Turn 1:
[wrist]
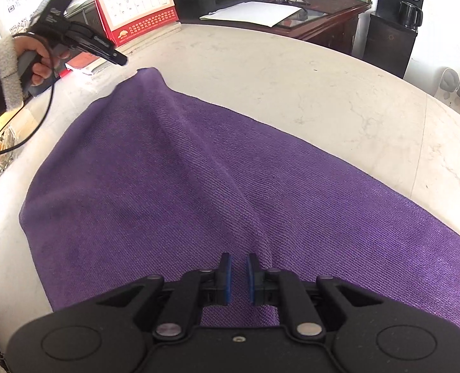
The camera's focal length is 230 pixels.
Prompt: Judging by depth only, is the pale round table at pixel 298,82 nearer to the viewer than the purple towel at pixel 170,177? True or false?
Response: False

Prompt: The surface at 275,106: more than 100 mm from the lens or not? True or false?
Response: True

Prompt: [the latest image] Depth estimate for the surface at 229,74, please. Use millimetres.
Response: 330

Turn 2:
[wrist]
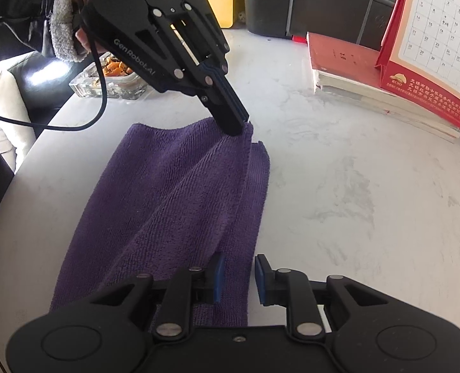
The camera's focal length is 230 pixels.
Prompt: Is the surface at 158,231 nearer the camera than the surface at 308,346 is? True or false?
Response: False

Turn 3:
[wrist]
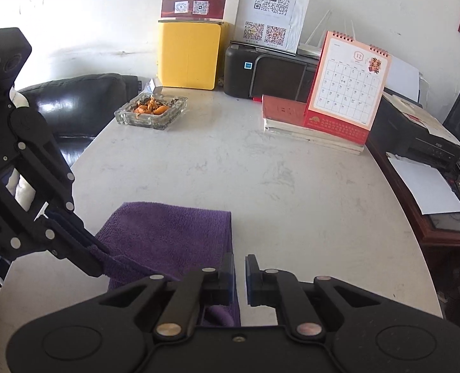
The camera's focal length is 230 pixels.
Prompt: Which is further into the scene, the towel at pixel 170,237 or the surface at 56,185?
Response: towel at pixel 170,237

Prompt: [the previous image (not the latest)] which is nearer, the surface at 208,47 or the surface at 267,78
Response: surface at 208,47

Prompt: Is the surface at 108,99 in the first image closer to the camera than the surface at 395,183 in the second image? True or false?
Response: False

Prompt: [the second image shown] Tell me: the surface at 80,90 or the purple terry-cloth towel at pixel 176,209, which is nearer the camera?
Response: purple terry-cloth towel at pixel 176,209

